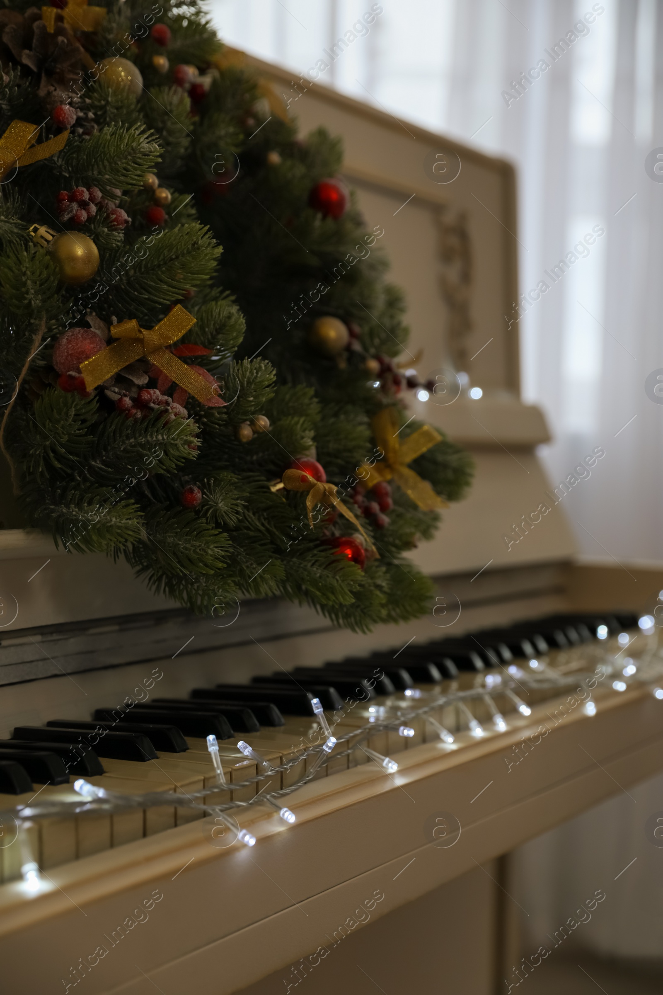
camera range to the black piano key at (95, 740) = 764 millimeters
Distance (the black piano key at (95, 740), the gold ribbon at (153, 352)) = 211 millimeters
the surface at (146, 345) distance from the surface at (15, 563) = 141 millimeters
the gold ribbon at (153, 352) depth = 789 millimeters
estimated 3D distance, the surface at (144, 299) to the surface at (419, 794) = 325 millimeters
